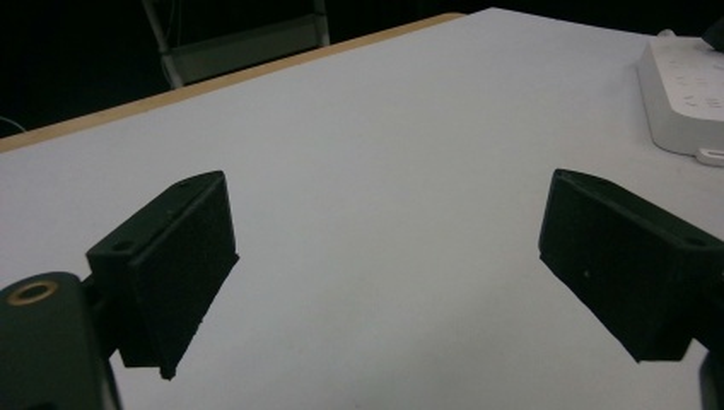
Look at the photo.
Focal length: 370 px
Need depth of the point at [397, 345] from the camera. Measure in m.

0.184

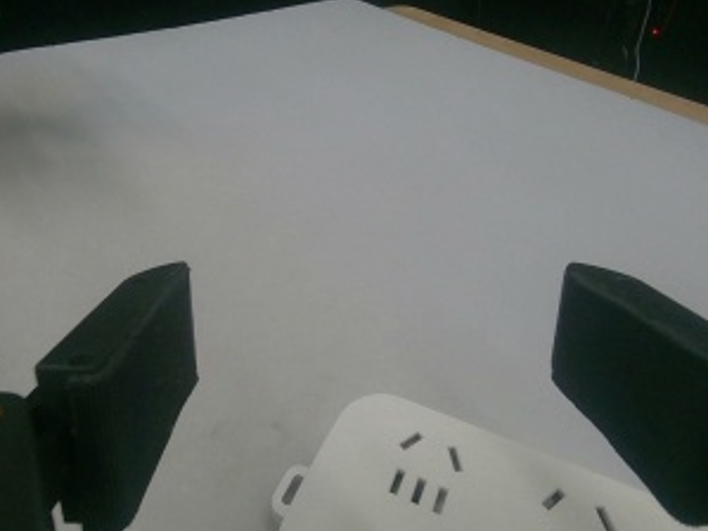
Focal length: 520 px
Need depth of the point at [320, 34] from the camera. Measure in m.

0.567

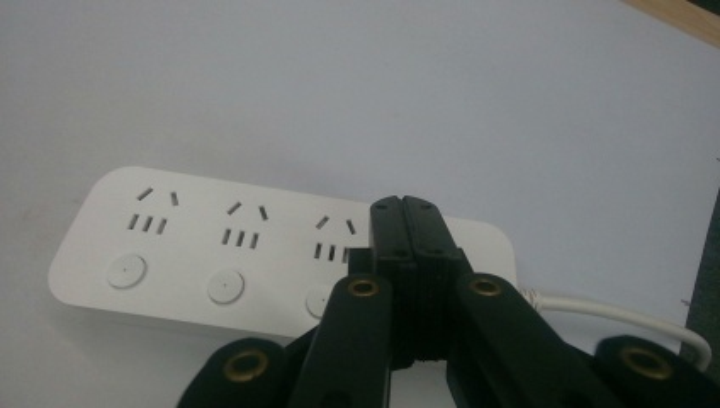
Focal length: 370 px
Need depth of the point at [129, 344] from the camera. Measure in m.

0.170

